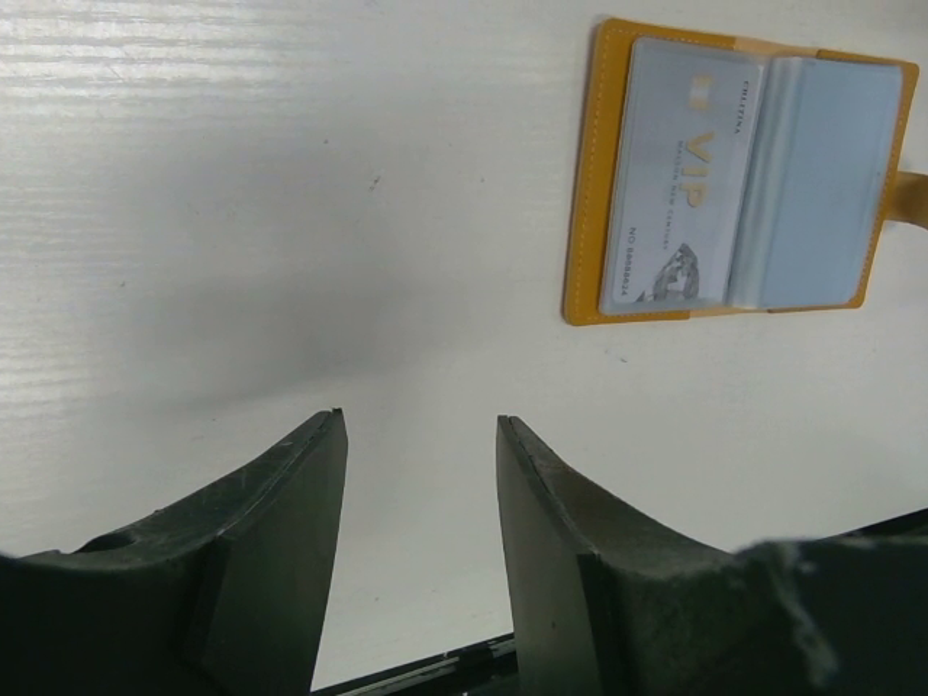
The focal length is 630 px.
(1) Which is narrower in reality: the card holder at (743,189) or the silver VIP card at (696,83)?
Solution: the silver VIP card
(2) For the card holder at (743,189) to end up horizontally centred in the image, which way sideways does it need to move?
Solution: left
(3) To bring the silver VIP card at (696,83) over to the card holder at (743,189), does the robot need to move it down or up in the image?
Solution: down
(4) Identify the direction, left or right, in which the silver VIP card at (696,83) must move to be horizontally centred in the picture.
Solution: left
